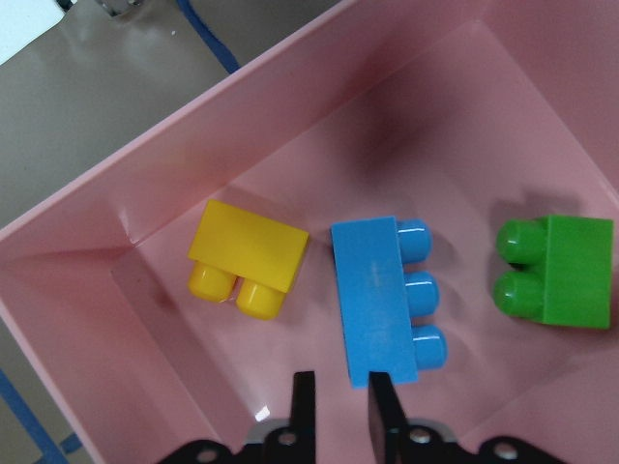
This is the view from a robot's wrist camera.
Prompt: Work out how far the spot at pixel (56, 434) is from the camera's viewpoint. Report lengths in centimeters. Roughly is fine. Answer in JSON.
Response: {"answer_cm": 28}

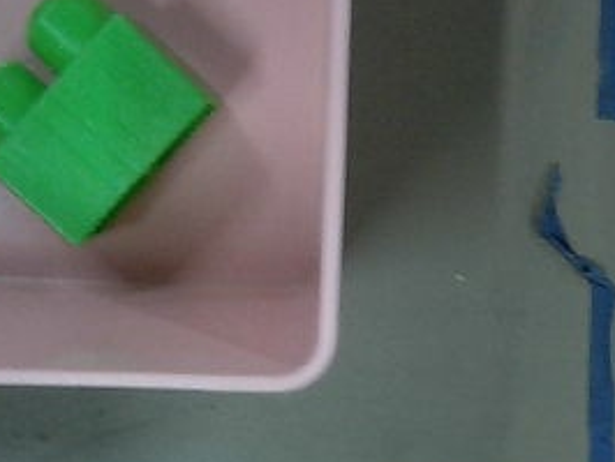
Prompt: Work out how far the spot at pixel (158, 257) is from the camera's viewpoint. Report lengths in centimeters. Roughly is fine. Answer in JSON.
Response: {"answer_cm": 37}

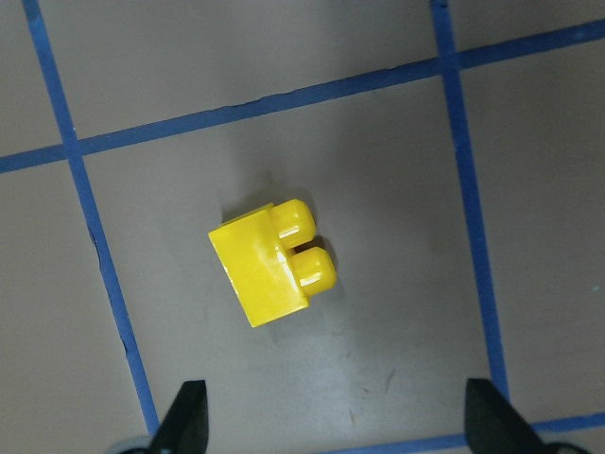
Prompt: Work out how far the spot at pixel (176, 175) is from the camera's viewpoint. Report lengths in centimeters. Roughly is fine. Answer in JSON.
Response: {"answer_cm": 27}

